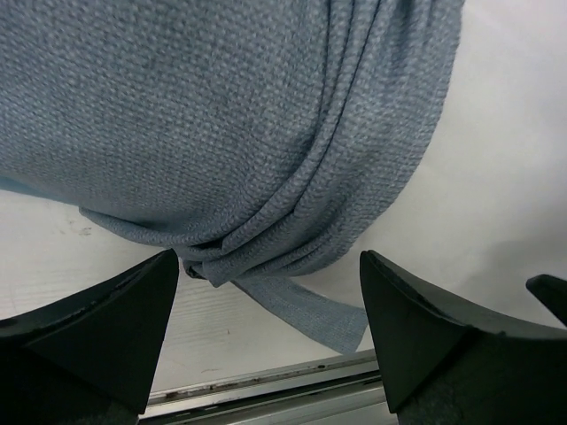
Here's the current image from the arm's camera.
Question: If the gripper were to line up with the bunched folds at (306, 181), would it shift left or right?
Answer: right

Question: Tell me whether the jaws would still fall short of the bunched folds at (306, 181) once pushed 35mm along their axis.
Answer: no

